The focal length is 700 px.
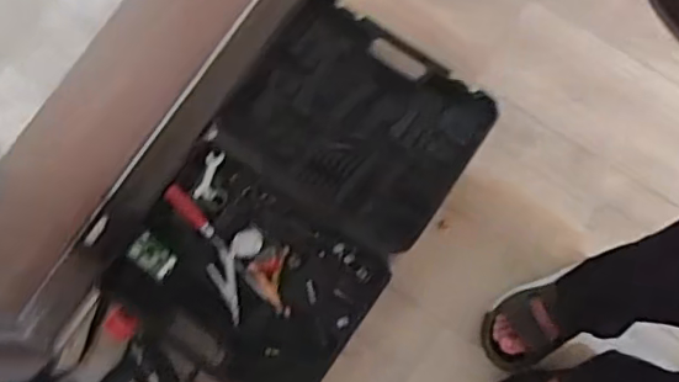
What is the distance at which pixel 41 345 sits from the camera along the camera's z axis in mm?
1126

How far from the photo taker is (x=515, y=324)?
3.733 ft

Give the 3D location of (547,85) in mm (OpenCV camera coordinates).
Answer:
(379, -191, 1280)

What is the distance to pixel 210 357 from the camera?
1.14m

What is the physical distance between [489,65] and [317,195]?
396mm

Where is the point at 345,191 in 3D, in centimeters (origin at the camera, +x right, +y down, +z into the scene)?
(1.1, 0.1, 122.4)

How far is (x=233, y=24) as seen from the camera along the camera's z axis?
130.0cm

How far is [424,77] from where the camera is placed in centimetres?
125.2

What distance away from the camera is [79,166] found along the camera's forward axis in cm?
118.6

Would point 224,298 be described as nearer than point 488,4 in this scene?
Yes

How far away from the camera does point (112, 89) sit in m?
1.22

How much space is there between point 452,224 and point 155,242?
507mm

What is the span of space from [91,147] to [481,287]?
2.320 feet

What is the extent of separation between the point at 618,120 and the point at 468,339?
477 mm

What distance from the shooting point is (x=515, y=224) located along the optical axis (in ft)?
4.03

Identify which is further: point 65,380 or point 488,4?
point 488,4

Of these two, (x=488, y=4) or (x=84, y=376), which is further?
(x=488, y=4)

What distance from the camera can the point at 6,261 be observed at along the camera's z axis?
3.637 feet

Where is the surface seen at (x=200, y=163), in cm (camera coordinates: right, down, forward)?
(-23.8, -4.7, 120.3)

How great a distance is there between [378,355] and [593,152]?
0.52 metres

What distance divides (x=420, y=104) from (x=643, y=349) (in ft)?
1.81
